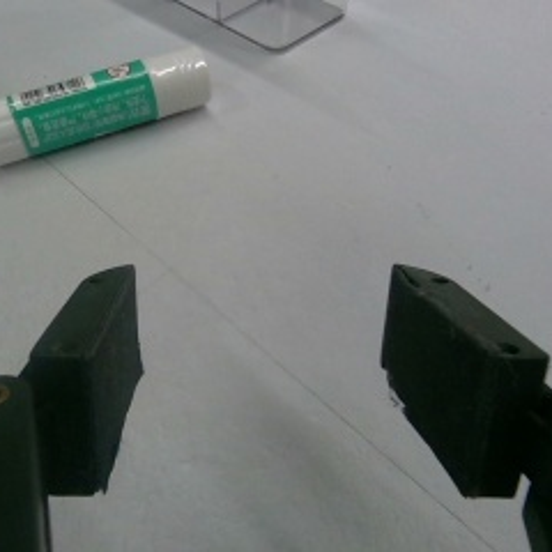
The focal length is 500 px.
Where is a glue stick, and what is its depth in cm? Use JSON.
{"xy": [127, 95], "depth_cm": 20.4}
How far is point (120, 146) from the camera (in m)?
0.215
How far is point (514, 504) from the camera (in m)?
0.131
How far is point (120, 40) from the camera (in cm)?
26.5
